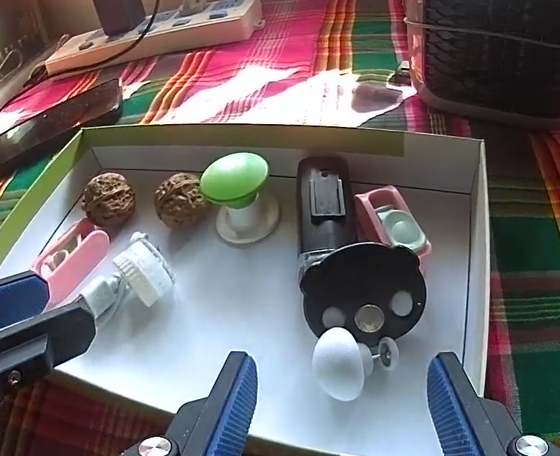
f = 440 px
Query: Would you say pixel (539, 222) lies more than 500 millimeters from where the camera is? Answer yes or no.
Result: No.
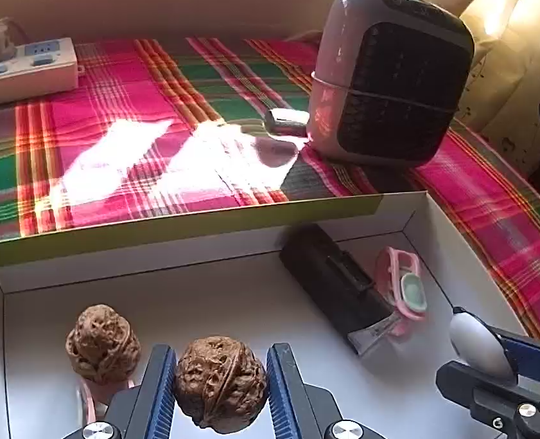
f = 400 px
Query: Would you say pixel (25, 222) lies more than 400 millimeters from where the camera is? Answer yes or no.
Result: No.
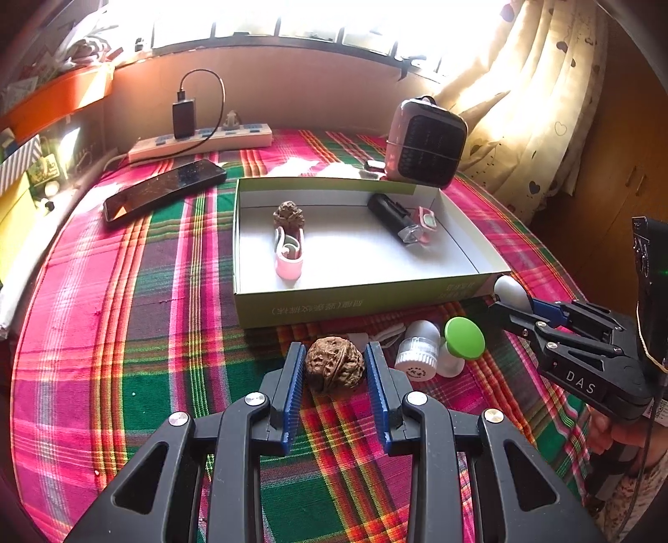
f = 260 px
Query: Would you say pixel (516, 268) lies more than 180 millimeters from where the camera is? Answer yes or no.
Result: Yes.
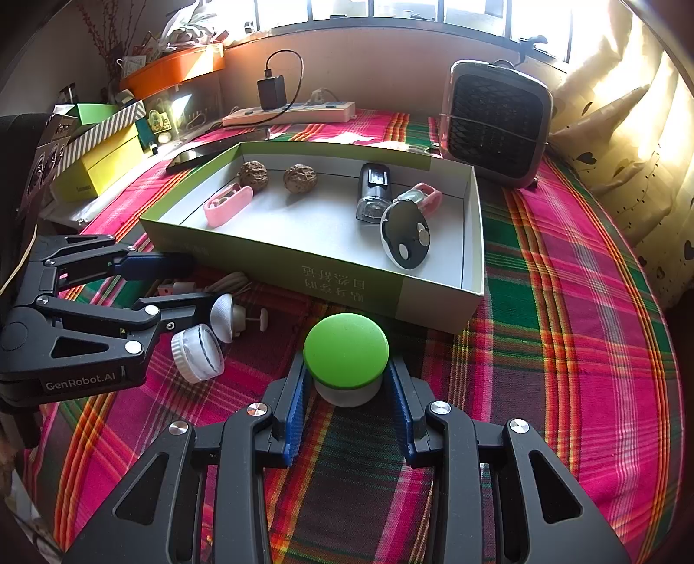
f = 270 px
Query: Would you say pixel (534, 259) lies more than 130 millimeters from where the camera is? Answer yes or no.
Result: Yes.
